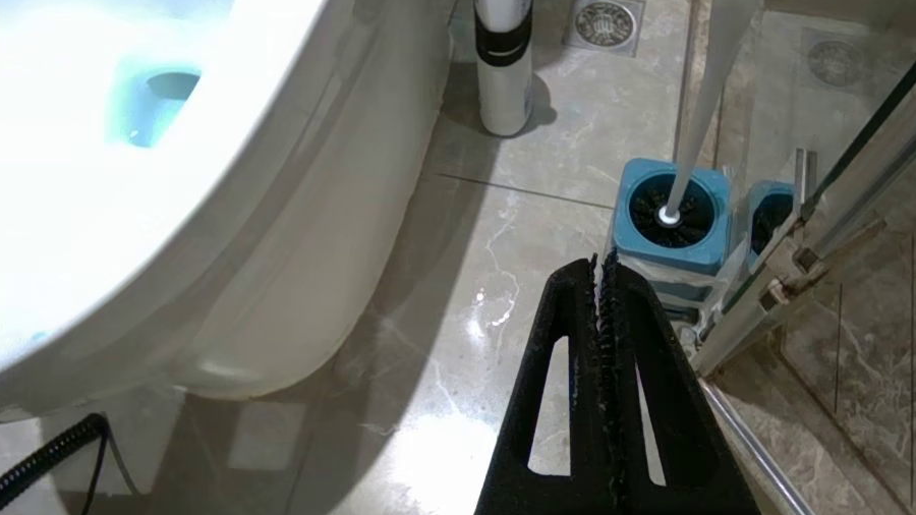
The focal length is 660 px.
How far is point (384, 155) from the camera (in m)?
0.69
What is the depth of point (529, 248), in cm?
77.1
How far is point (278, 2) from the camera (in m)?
0.38
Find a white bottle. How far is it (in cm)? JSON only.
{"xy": [507, 14], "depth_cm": 64.4}
